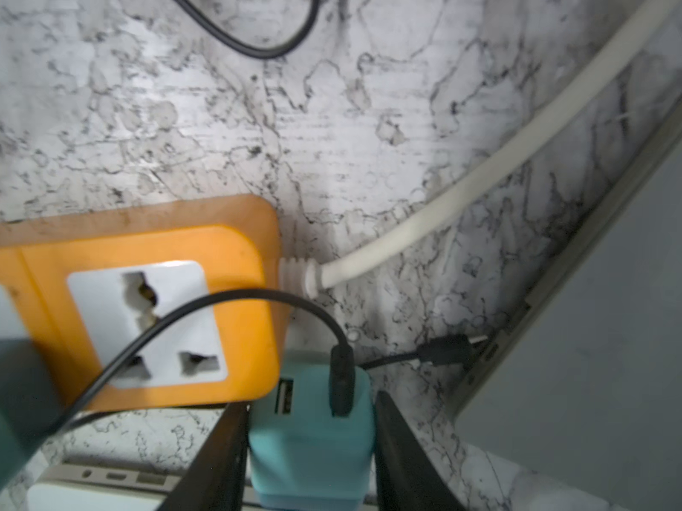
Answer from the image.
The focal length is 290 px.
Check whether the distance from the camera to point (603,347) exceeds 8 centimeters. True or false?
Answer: true
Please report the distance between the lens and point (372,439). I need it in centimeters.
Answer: 8.7 centimeters
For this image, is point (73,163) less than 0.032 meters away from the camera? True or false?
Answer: false
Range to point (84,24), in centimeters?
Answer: 6.9 centimeters
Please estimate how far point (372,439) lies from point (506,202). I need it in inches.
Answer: 3.2 inches
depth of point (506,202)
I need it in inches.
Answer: 3.9 inches
